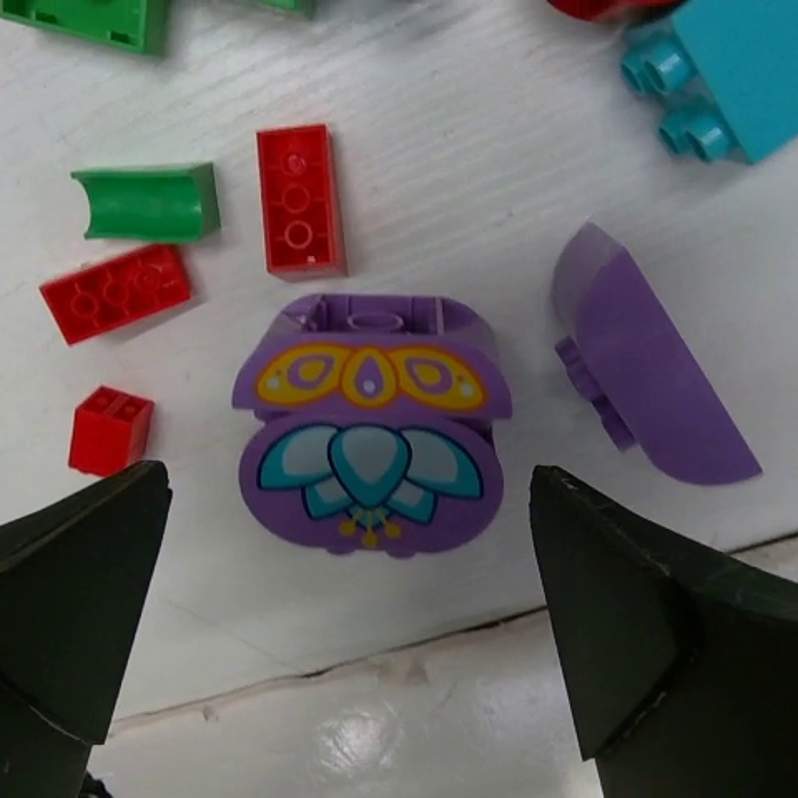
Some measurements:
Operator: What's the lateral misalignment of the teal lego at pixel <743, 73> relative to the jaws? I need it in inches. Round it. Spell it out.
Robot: right three inches
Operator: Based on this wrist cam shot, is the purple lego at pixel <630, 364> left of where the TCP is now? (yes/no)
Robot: no
